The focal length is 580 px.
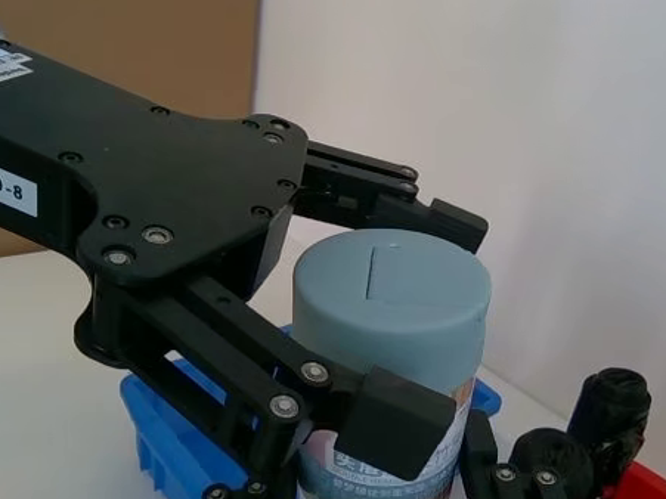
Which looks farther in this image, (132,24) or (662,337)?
(132,24)

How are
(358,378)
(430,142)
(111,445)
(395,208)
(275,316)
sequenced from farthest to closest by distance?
(275,316), (430,142), (111,445), (395,208), (358,378)

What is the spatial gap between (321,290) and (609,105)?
0.415 metres

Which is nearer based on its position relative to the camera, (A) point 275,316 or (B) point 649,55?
(B) point 649,55

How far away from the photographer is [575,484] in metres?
0.245

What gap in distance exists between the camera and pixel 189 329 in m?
0.108

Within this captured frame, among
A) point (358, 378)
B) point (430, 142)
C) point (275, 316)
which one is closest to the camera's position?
point (358, 378)

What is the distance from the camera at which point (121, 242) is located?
11.1 cm

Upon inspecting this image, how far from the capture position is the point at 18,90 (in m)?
0.144

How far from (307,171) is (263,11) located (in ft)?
2.246

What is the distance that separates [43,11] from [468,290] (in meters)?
0.661

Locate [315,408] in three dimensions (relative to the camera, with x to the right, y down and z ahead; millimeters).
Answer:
(-3, 31, 112)

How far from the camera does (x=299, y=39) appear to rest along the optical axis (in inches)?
28.89

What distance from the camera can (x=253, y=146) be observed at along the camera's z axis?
15.6 centimetres

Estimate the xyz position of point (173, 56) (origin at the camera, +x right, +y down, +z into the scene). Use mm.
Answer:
(-198, -240, 737)

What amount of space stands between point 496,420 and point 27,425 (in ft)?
1.306

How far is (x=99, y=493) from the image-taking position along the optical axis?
16.25 inches

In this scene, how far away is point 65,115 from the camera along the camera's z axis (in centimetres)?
14.1

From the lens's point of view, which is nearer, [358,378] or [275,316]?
[358,378]

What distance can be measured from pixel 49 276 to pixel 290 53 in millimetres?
395

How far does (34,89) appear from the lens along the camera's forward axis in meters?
0.147

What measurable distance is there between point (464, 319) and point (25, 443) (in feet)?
1.442

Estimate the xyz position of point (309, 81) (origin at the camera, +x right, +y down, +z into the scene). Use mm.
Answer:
(-29, -211, 736)
